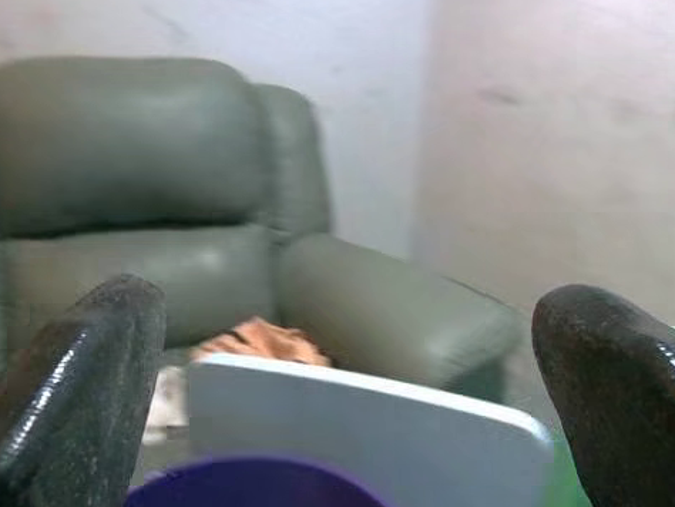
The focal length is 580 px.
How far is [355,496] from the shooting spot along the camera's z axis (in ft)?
1.580

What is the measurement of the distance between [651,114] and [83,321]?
1.057 metres

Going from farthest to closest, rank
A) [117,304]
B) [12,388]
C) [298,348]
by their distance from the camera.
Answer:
[298,348], [117,304], [12,388]

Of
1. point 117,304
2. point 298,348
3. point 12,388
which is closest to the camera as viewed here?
point 12,388

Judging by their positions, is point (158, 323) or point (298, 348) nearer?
point (158, 323)

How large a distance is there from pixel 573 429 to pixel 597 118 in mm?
1077

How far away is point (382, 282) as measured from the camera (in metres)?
0.969

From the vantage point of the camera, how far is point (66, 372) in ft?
0.210

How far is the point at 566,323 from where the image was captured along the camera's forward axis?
0.090 metres

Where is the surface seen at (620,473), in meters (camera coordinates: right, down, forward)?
(0.037, 0.029, 0.077)

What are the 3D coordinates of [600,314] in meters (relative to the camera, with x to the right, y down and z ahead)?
(0.038, 0.009, 0.086)

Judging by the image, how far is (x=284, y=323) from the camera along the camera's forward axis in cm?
110.6

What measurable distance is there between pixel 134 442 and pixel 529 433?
0.486 metres

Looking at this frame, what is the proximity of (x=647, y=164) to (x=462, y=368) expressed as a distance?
1.537ft

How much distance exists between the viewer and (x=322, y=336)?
0.974m

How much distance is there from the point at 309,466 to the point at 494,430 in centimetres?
16.8

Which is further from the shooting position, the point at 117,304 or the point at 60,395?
the point at 117,304

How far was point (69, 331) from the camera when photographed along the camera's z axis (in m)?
0.071

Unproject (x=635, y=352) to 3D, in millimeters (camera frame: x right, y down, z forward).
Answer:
(37, 12, 73)

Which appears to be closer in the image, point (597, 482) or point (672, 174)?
point (597, 482)

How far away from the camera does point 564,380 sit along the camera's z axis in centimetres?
9.2

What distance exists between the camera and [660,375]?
0.069 meters

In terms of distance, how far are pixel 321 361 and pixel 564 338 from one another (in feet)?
2.798
